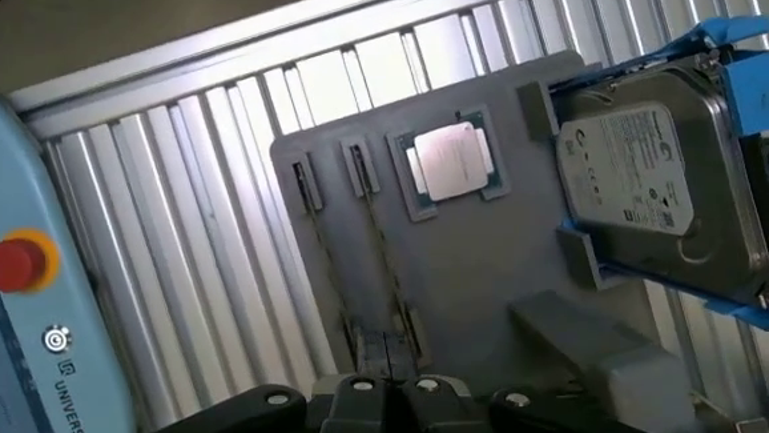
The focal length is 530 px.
In a mirror-image copy of this photo, is the hard drive to the left or right of the square processor?
Left
Would it be wrong to deny that the square processor is to the left of the hard drive, from the camera's perspective?
Yes
